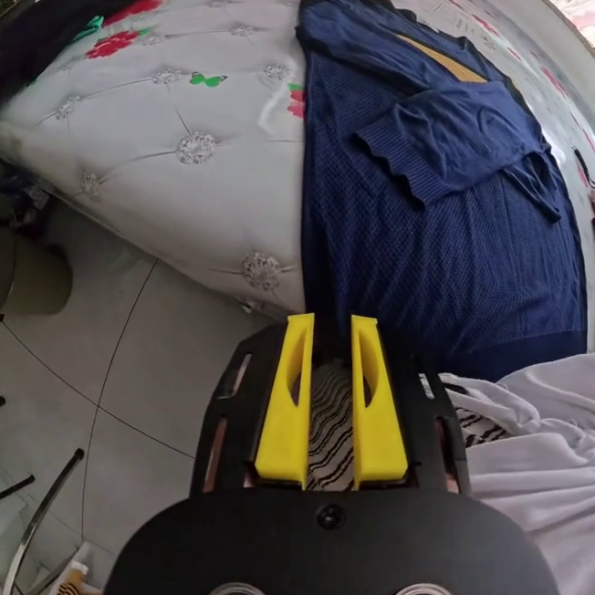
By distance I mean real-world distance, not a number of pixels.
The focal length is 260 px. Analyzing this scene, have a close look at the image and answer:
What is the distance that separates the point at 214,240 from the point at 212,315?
2.894 feet

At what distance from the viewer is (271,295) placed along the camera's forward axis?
0.24 metres

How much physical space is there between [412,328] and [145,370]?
108.2 cm

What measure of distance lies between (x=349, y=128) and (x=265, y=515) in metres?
0.31

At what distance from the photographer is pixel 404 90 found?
0.27 metres

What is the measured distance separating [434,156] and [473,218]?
0.09 metres

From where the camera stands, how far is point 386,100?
10.41 inches

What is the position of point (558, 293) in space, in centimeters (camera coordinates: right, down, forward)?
(43.5, -1.8, 28.7)

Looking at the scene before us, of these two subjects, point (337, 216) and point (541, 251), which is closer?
point (337, 216)

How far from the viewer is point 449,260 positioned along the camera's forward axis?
0.782 feet

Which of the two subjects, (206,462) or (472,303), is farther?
(472,303)

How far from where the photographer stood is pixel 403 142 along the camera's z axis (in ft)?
0.83

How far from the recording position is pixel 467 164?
10.77 inches

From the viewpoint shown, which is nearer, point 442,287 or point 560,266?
point 442,287

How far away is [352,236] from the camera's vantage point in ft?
0.73

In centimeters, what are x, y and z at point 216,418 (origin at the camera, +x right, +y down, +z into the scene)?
(-2.7, 3.7, 7.4)

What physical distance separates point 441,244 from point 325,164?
0.14 metres

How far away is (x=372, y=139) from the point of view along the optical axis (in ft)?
0.78

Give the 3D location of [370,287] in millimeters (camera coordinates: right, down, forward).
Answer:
(66, -9, 225)

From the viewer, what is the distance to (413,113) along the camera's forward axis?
0.26 m

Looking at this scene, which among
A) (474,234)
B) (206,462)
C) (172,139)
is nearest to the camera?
(206,462)

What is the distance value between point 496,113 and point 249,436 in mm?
611

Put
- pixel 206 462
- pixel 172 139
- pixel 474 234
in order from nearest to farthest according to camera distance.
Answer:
pixel 206 462 < pixel 172 139 < pixel 474 234
